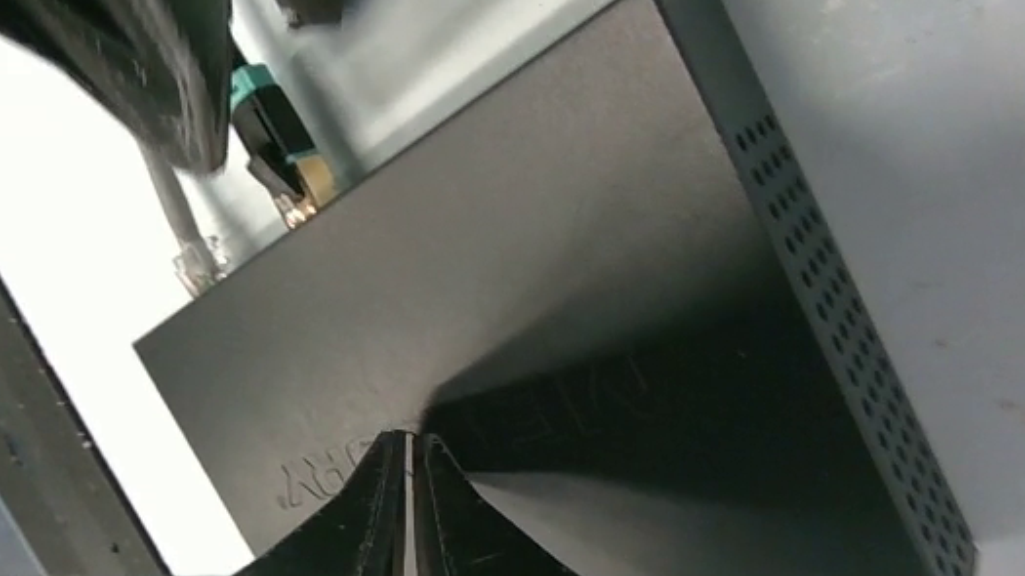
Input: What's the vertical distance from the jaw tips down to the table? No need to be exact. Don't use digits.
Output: Three centimetres
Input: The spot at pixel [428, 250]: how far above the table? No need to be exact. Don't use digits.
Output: Two centimetres
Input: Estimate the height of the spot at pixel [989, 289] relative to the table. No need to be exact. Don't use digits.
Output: Zero centimetres
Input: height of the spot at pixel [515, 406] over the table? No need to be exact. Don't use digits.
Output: Two centimetres
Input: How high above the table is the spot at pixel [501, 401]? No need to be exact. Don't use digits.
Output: Two centimetres
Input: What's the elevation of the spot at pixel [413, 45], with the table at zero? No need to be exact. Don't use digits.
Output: Zero centimetres
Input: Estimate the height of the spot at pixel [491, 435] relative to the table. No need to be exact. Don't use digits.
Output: Two centimetres
